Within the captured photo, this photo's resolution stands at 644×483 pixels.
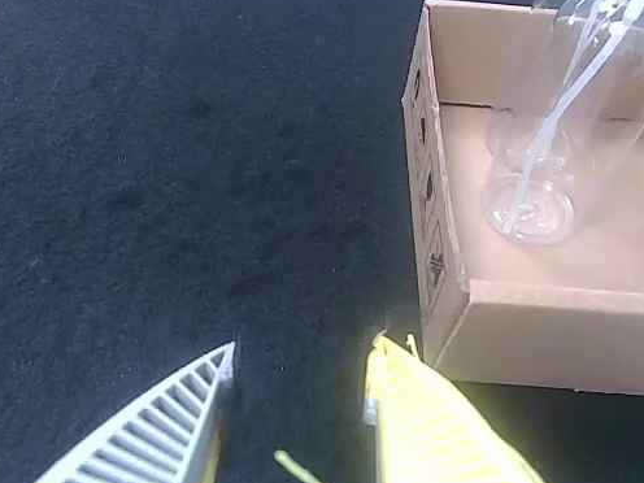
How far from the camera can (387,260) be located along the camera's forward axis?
0.227 metres

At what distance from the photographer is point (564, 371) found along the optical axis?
0.634ft

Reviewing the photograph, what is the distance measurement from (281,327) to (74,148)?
118mm

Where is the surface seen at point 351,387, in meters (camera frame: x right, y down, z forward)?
(0.010, 0.048, 0.196)

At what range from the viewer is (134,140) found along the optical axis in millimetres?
248

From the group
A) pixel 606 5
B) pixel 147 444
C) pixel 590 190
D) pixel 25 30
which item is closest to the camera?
pixel 147 444

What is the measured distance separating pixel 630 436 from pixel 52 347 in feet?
0.624

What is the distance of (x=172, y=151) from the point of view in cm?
24.7

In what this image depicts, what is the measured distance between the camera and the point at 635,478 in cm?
18.8

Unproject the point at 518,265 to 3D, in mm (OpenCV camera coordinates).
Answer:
(77, 9, 233)

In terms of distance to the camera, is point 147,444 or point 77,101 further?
point 77,101

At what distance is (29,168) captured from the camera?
23.3 cm

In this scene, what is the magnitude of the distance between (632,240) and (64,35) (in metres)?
0.273

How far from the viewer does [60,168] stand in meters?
0.235

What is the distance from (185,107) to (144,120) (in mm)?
19

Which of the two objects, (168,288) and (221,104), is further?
(221,104)

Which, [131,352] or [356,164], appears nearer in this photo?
[131,352]

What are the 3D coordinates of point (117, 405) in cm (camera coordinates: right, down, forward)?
(-6.4, 5.1, 18.2)

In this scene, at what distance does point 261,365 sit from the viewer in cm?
19.7

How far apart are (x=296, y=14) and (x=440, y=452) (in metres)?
0.268

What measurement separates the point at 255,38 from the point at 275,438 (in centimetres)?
20.0

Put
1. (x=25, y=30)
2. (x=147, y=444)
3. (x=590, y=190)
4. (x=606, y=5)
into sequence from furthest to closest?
(x=25, y=30) → (x=590, y=190) → (x=606, y=5) → (x=147, y=444)

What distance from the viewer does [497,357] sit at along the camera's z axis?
18.8 centimetres
